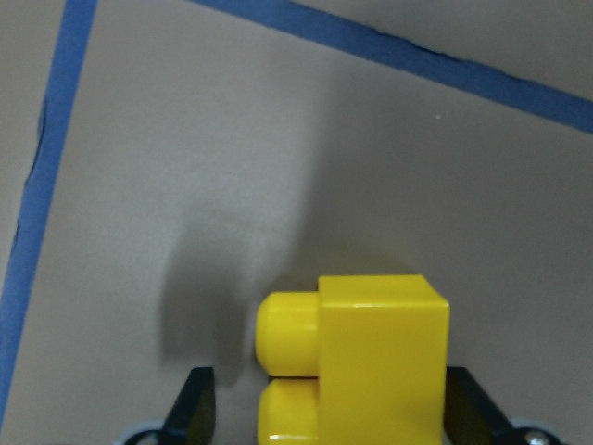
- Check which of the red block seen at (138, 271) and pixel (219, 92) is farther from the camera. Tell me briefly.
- This image doesn't seem to have a red block in it.
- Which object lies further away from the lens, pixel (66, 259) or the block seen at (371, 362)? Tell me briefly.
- The farther one is pixel (66, 259).
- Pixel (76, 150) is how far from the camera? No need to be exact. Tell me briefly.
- The camera is 6in from pixel (76, 150).
